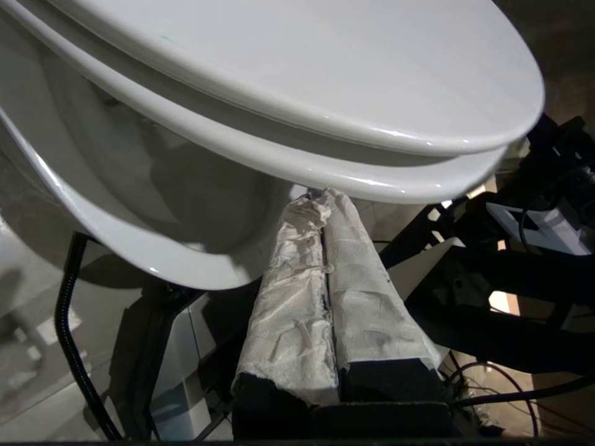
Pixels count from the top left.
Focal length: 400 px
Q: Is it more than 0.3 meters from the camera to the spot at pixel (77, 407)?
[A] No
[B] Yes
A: B
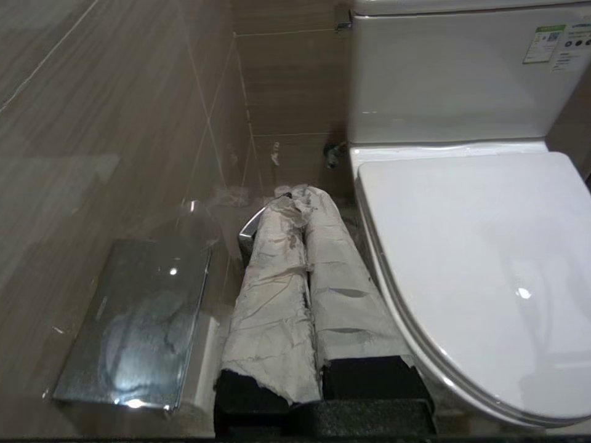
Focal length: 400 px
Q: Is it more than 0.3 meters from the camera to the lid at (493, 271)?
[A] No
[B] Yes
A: B
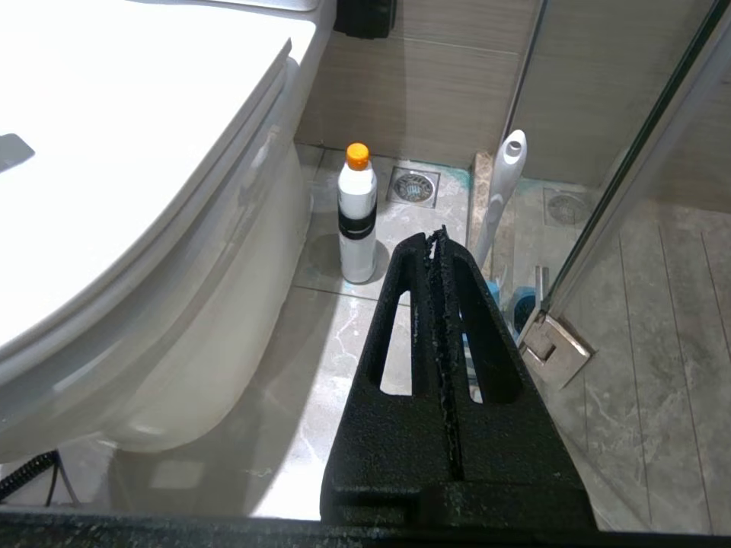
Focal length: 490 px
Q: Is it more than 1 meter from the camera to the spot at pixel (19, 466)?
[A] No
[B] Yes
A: A
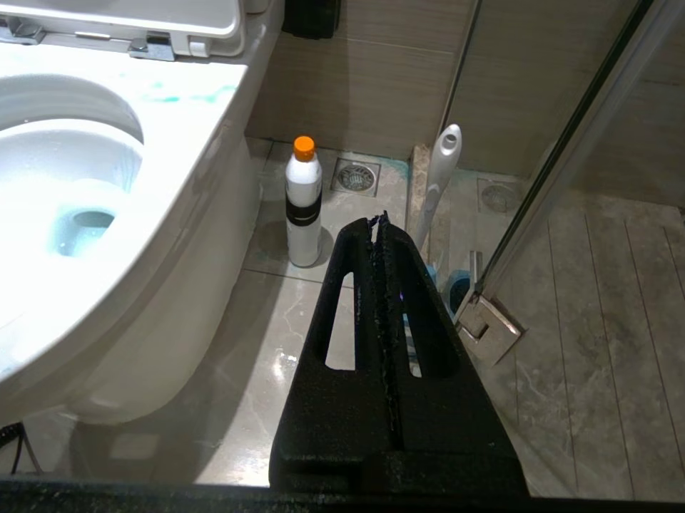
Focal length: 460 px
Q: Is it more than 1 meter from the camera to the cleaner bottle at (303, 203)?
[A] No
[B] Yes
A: A
